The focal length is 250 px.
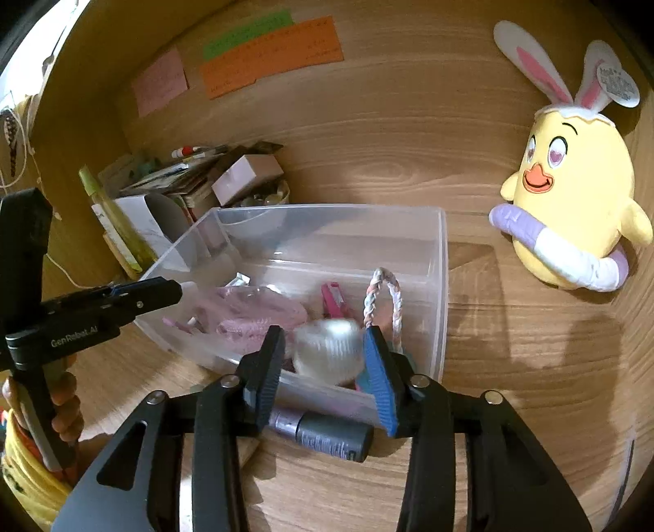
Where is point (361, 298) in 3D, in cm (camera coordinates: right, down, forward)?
(3.6, 2.4, 23.3)

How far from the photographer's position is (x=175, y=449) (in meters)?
0.051

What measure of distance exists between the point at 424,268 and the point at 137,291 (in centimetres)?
24.1

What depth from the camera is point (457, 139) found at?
23.7cm

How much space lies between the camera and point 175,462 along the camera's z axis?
4.7 centimetres

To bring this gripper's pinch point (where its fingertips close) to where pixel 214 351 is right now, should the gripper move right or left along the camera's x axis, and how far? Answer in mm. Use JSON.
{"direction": "left", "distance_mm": 63}

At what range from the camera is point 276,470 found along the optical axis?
0.132m

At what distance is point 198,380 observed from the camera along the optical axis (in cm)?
19.8

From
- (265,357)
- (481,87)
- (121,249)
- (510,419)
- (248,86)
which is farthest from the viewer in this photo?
(121,249)

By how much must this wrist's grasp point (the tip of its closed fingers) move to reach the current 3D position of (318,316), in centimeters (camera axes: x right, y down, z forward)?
(-0.4, 0.4, 9.6)

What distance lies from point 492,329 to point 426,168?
0.205 m

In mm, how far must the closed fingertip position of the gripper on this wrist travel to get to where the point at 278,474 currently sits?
106

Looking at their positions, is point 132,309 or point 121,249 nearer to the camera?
point 132,309

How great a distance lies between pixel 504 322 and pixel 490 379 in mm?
57

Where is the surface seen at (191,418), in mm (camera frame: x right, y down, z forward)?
(-41, 46, 62)

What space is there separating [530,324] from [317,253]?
22.7 centimetres

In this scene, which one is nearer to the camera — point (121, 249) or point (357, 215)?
point (357, 215)

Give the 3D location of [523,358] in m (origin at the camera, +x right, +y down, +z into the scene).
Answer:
(0.160, 0.069, 0.145)

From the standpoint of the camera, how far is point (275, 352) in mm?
95

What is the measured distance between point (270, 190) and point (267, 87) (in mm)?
144

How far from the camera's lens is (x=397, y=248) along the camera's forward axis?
227mm

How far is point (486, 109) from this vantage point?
196 mm

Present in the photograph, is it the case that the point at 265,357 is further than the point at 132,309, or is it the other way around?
the point at 132,309

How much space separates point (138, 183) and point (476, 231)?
1.575 ft

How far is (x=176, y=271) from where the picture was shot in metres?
0.238

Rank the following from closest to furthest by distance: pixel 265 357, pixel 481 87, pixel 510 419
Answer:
pixel 510 419
pixel 265 357
pixel 481 87

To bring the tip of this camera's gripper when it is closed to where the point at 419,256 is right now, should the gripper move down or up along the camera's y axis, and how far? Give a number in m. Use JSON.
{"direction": "up", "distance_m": 0.051}
